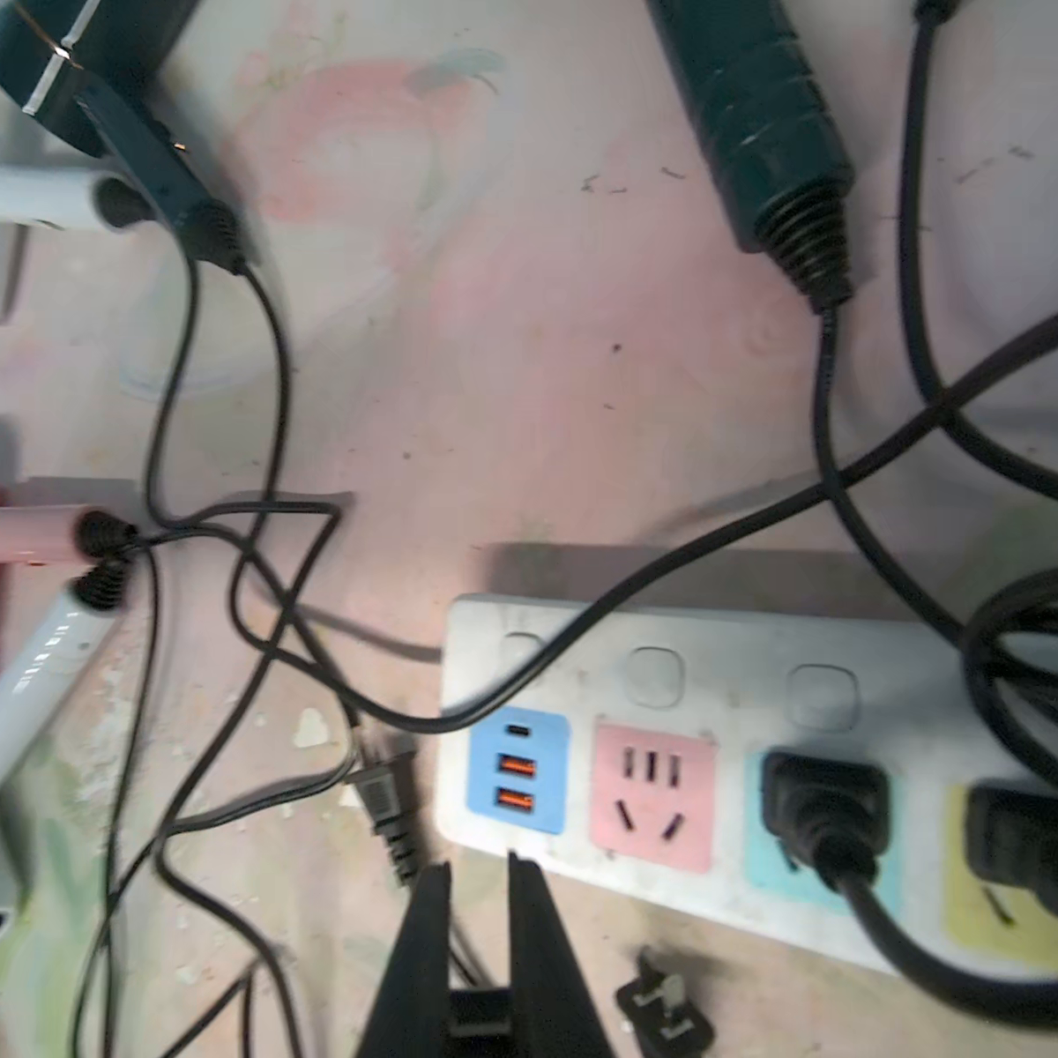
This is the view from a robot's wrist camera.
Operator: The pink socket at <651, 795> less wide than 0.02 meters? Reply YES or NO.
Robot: NO.
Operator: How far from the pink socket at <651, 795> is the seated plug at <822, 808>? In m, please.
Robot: ~0.048 meters.
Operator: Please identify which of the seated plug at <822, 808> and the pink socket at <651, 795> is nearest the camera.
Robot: The seated plug.
